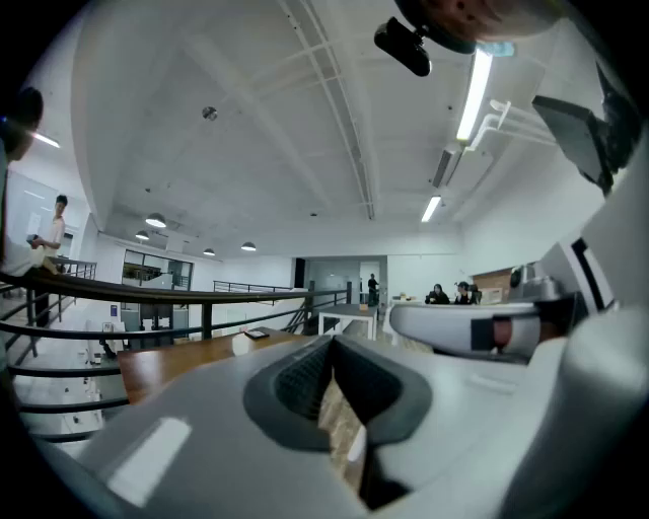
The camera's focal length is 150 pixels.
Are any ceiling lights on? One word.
Yes
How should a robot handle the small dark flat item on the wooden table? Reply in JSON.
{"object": "small dark flat item", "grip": "gentle, by its edges", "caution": "may be fragile; avoid dropping it"}
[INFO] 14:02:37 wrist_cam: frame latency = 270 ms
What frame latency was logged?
The logged frame latency was 270 ms.
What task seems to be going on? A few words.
Unclear; perhaps moving a gripper around
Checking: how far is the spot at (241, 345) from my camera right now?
approx. 2.4 ft
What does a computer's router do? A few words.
Forwards data between networks
